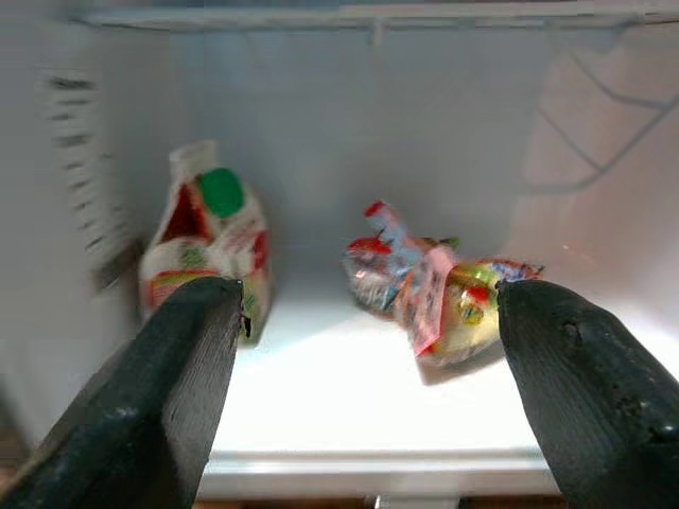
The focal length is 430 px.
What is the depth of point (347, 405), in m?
0.237
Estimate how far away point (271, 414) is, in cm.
23.2
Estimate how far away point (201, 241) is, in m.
0.257
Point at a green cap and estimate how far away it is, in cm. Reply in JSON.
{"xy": [220, 185], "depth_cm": 26.5}
